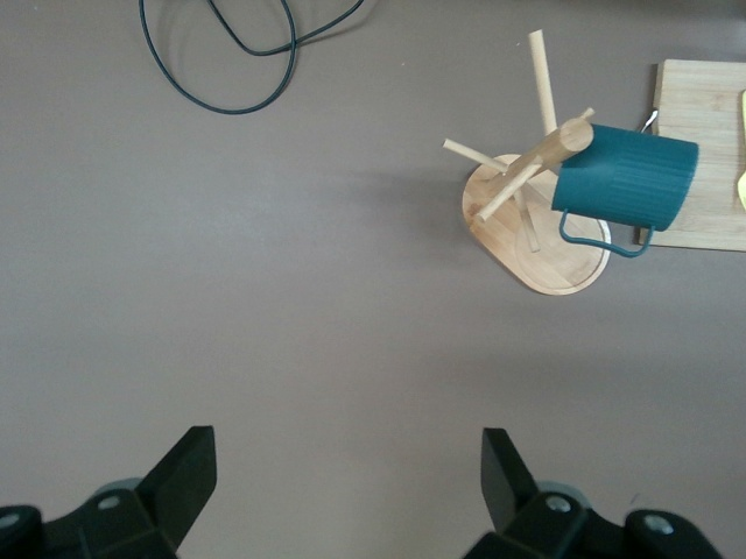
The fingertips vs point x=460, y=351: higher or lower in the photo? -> lower
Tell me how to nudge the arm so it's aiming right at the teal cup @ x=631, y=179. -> right: 21.5 cm and up: 12.9 cm
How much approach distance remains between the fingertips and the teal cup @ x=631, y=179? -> around 21.0 cm
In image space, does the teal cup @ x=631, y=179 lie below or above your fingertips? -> above
